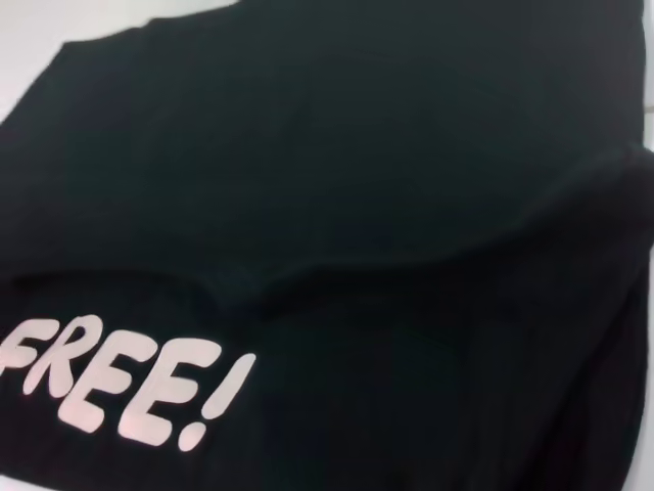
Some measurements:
> Find the distance between the lettering at pixel column 124, row 384 and the camera.
1. 19.8 cm
2. 31.4 cm
2
> Please tell me the depth of the shirt at pixel column 358, row 153 as seen from the camera.
1. 36.7 cm
2. 25.2 cm
1
> Tell me which of the spot at pixel column 454, row 29 and the spot at pixel column 166, row 472 sits nearer to the lens.
1. the spot at pixel column 454, row 29
2. the spot at pixel column 166, row 472
2
> Quick one: the spot at pixel column 539, row 415 or the spot at pixel column 292, row 397, which is farther out from the camera?
1. the spot at pixel column 292, row 397
2. the spot at pixel column 539, row 415
1
